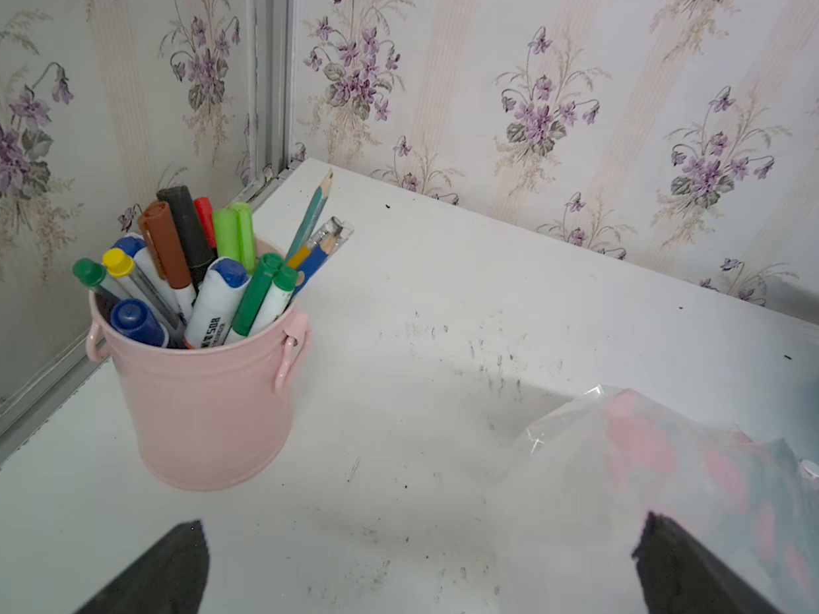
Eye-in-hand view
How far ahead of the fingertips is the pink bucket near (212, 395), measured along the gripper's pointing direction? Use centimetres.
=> 10.6 cm
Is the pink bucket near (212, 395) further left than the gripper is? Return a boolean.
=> True
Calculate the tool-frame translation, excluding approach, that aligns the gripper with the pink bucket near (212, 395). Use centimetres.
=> Left by 10.2 cm, down by 4.9 cm
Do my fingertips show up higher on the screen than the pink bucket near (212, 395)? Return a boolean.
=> False
